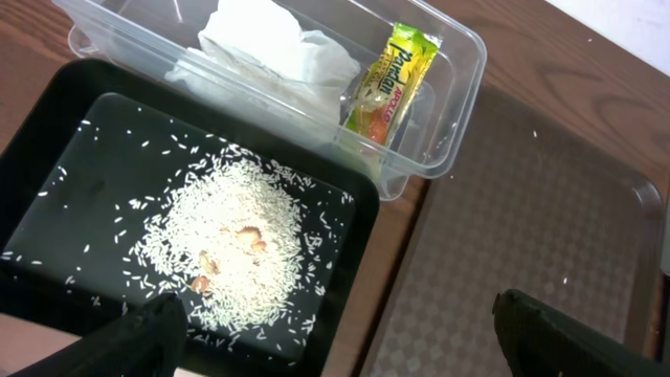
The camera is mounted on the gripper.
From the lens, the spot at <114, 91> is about 0.29 meters away.
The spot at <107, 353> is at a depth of 0.06 meters.
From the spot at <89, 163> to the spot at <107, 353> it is 0.28 meters.
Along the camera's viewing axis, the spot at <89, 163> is 0.28 meters out.
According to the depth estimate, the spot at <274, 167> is 0.32 meters from the camera.
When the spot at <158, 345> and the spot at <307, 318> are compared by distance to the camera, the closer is the spot at <158, 345>.
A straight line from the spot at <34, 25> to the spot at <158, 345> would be 0.35 meters long.
